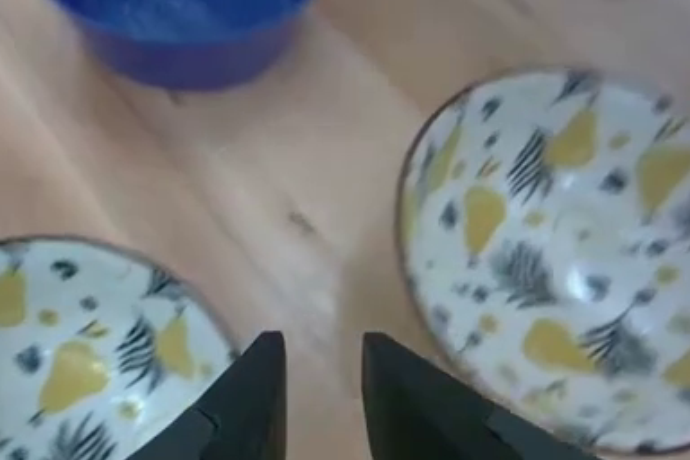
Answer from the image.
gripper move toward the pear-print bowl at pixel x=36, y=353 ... 8 cm to the left; 4 cm down; 6 cm forward
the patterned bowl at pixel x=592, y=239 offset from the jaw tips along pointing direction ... 10 cm
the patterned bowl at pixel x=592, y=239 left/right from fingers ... 11 cm to the right
